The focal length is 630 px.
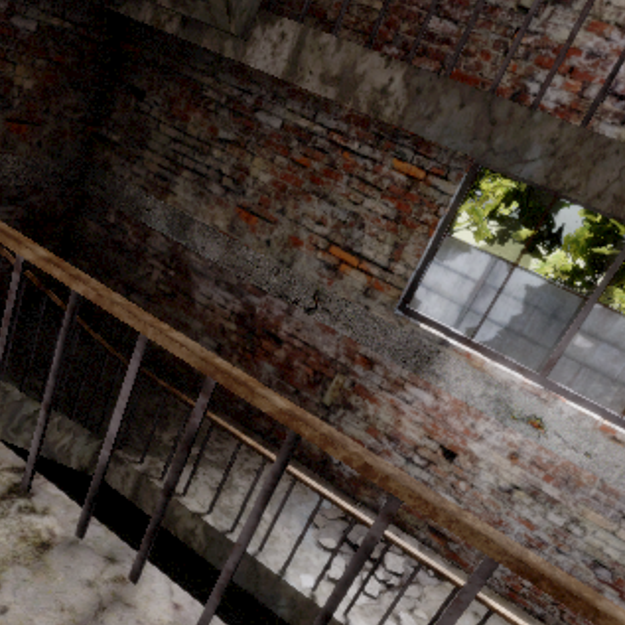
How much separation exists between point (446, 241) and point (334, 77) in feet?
58.9

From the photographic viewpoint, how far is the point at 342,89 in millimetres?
4008

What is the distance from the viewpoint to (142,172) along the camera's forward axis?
655 centimetres

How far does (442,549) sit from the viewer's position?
19.1ft

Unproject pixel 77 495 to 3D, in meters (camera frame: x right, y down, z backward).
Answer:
(-2.80, 2.18, -6.99)

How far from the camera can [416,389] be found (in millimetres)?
5727

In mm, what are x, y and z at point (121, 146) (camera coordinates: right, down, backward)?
(-2041, -1713, -6611)

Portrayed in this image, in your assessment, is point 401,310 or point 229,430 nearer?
point 229,430

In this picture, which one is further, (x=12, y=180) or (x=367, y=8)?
(x=12, y=180)

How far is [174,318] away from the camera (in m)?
6.64

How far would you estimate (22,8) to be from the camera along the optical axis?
5320mm

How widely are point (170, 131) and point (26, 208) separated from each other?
1.67 metres

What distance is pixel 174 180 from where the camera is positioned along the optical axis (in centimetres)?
641

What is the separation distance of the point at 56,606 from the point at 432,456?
4.49 m

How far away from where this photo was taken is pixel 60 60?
19.3 ft

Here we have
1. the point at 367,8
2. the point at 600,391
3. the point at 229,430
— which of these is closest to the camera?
the point at 229,430

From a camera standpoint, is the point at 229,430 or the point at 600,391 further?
the point at 600,391

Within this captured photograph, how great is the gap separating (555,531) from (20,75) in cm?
607

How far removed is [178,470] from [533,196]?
27005 mm

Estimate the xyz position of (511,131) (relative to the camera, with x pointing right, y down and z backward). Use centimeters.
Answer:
(102, -94, -369)

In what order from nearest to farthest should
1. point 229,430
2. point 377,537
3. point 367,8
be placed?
point 377,537
point 229,430
point 367,8

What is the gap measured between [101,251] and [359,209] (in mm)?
2999

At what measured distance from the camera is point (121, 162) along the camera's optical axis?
6636mm
